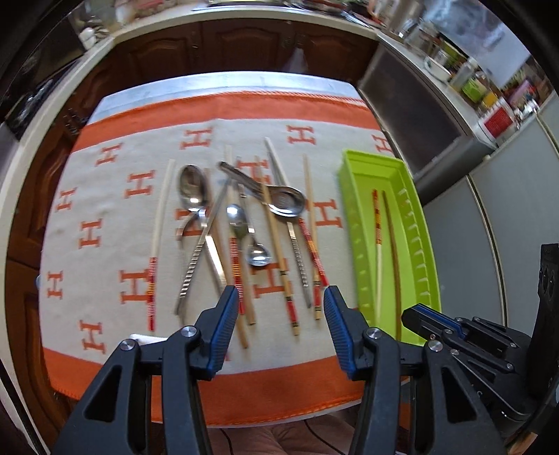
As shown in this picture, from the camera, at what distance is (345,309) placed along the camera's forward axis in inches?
3.80

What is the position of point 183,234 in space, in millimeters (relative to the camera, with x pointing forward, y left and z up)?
(252, 119, 4)

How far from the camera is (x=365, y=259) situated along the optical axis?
0.24 metres

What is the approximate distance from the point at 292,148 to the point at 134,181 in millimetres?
252

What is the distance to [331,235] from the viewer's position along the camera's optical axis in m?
0.28

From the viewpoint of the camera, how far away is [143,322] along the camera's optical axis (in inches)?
8.20

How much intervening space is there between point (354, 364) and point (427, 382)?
30 millimetres

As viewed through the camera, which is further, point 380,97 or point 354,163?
point 380,97

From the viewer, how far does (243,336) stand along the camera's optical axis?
0.723ft

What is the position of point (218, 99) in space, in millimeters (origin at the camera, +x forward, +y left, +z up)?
(339, 115, 264)

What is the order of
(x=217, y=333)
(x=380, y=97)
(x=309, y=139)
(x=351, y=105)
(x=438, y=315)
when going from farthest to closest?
(x=380, y=97)
(x=351, y=105)
(x=309, y=139)
(x=438, y=315)
(x=217, y=333)

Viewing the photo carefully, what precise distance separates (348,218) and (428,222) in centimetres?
55.0

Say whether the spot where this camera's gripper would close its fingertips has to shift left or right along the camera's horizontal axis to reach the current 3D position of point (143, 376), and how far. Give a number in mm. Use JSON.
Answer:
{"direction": "left", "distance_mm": 52}

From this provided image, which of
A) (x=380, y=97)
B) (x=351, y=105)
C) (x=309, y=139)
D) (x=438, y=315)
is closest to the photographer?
(x=438, y=315)

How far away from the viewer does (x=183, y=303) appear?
0.739ft

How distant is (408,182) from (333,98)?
262 millimetres

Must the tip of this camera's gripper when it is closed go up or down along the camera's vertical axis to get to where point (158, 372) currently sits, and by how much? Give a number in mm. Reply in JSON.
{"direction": "down", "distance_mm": 19}

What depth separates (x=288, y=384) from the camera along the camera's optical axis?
0.21 metres

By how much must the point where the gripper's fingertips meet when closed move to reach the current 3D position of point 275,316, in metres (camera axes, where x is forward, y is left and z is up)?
(0.106, 0.003, -0.055)

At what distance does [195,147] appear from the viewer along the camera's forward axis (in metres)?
0.30

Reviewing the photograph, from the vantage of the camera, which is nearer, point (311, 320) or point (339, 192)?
point (311, 320)

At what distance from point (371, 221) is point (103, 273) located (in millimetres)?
387

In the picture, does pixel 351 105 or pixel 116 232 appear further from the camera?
pixel 351 105

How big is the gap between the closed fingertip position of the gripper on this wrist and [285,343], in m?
0.13

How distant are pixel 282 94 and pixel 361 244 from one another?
0.34m

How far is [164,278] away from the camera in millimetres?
231

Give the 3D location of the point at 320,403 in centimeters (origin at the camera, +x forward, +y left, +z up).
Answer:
(20.5, -5.2, -20.5)
